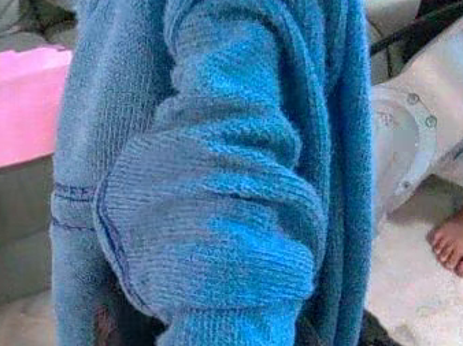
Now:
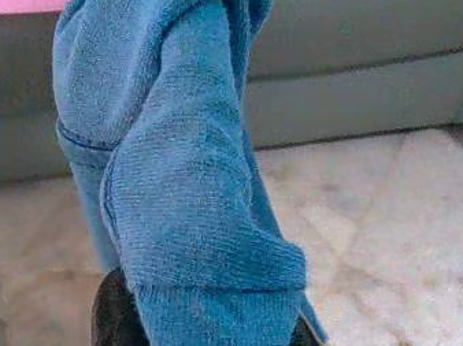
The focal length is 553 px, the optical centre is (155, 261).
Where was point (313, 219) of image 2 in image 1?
hidden
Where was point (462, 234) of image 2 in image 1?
[383, 291]
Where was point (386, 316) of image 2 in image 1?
out of view
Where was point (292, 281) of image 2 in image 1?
on the gripper
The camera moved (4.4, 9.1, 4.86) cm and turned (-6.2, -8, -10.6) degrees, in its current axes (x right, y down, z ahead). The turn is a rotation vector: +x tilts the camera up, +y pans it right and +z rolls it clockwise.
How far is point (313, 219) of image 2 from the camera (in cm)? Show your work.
Match in image 1: hidden, so can't triangulate
Estimated depth ≈ 104.2 cm
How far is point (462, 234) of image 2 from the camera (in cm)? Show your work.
Match in image 1: (383, 291)
Lens distortion: small
Corrected for the turn = (383, 291) rotated by (6.2, 8, 10.6) degrees = (473, 283)
Shift in y = 283 − 234 = 49 px
Pixels from centre = 283 − 261 = 22 px
Depth = (focal length × move down − pixels from centre × move ahead) ÷ shift = (553 × 9.1 − 22 × 4.86) ÷ 49 = (5032.3 − 106.92) ÷ 49 = 4925.38 ÷ 49 = 100.5 cm
